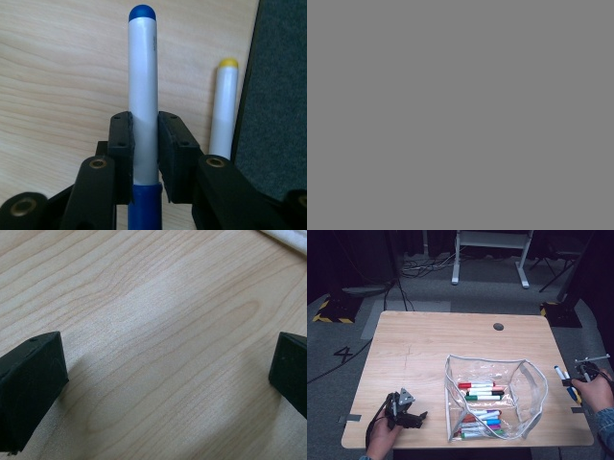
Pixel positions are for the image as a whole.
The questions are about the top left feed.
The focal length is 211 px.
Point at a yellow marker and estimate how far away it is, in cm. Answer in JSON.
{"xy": [223, 109], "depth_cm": 15.2}
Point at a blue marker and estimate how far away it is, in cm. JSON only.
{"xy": [143, 85], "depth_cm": 10.0}
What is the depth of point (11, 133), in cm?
17.0
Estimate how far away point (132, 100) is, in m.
0.10
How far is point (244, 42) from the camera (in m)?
0.18
